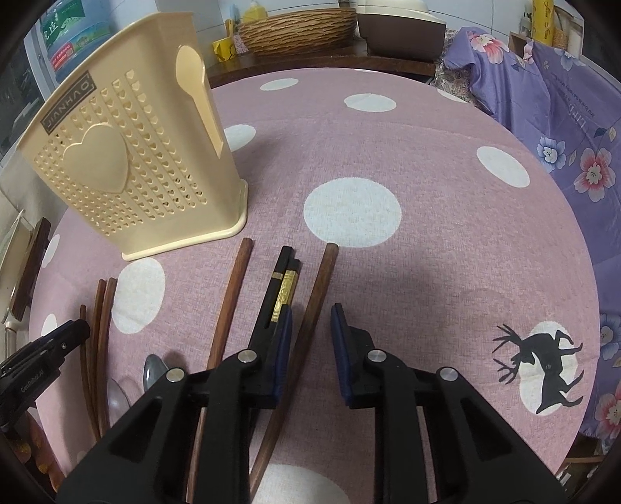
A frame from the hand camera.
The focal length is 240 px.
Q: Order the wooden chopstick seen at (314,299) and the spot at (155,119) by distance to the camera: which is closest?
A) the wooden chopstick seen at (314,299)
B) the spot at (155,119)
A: B) the spot at (155,119)
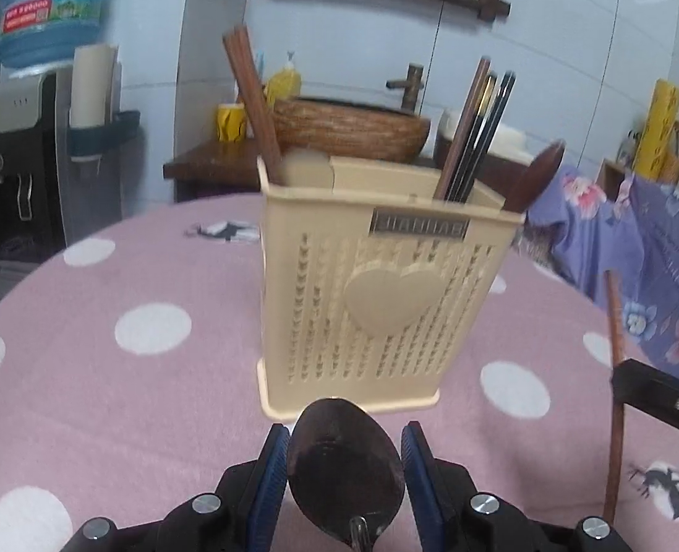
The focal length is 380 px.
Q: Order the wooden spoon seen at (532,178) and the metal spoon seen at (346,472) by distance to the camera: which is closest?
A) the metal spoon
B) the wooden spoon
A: A) the metal spoon
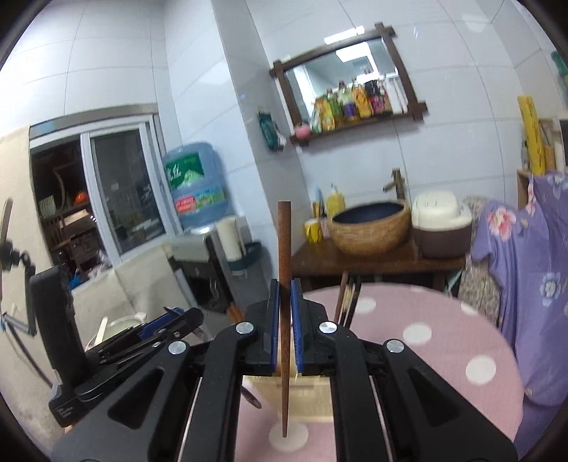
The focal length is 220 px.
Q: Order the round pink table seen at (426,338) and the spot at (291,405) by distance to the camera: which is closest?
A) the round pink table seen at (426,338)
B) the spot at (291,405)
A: B) the spot at (291,405)
